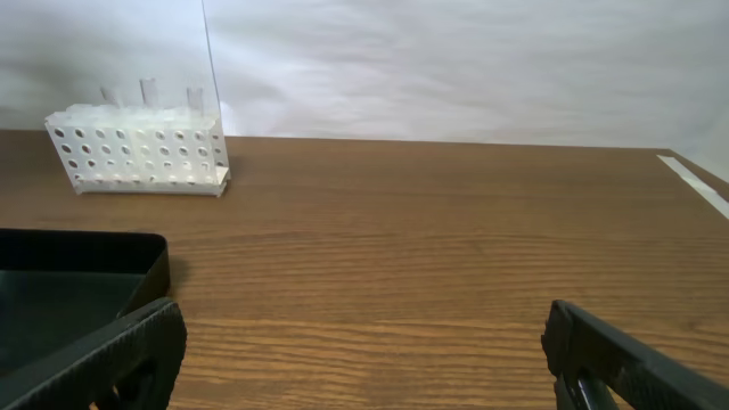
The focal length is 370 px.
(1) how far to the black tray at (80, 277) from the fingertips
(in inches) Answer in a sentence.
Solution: The Euclidean distance from the gripper fingertips to the black tray is 13.6 inches.
